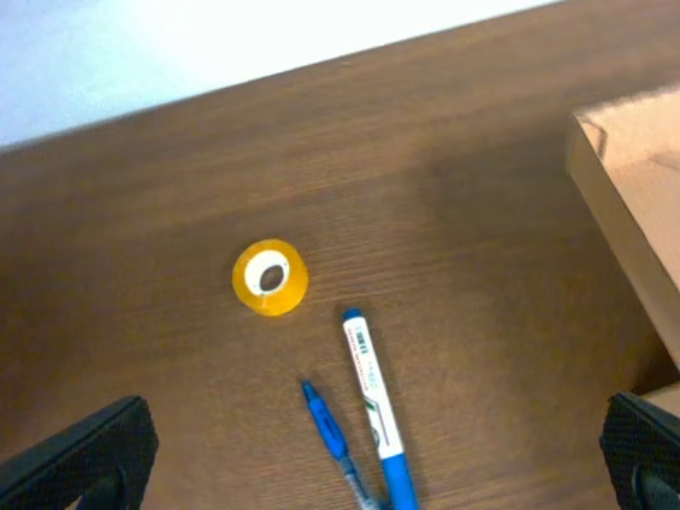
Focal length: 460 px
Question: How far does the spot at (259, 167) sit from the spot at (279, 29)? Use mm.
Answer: 130 millimetres

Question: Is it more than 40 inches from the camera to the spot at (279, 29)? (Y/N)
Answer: N

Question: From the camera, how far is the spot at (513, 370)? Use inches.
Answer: 11.6 inches

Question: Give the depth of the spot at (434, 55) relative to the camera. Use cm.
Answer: 42.3 centimetres

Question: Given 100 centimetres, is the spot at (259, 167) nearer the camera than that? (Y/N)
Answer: Y

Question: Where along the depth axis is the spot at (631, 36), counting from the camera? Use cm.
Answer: 37.7 centimetres

